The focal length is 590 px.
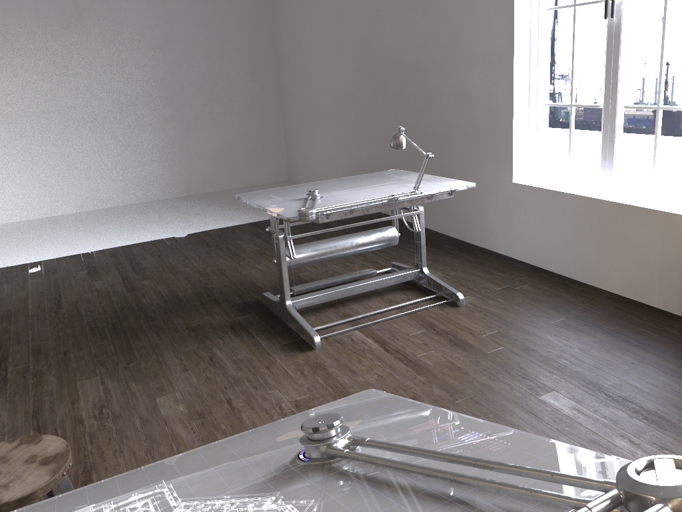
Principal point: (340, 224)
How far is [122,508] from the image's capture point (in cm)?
118

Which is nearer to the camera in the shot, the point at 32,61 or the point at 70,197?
the point at 32,61

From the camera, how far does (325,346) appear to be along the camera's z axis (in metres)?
3.37

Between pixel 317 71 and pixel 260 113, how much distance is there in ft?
4.55

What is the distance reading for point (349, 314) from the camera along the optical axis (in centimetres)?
378

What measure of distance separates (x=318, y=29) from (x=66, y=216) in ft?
12.4

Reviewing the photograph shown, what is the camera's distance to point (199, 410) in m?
2.80

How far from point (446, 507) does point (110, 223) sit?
6.42 m

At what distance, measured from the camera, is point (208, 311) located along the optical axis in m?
3.99

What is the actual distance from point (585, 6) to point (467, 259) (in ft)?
16.8

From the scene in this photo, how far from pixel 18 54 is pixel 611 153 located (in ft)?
20.8

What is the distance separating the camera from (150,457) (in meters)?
2.47

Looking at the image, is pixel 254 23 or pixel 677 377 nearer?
pixel 677 377

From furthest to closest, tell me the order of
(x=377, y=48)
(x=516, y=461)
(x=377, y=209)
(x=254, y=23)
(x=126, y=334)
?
1. (x=254, y=23)
2. (x=377, y=48)
3. (x=126, y=334)
4. (x=377, y=209)
5. (x=516, y=461)

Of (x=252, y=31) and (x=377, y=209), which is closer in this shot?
(x=377, y=209)

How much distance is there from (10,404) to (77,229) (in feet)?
12.6

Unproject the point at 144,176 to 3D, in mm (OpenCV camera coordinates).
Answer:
(-2539, -631, 7634)

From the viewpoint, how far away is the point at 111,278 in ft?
15.7

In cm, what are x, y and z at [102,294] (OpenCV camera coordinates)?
(-179, 52, 443)

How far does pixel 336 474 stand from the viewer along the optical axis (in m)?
1.12

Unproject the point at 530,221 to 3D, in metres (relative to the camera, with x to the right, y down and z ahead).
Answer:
(1.41, -0.03, 4.39)

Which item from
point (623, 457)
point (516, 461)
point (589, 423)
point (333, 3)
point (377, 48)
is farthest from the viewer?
point (333, 3)

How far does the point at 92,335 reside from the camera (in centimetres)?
372
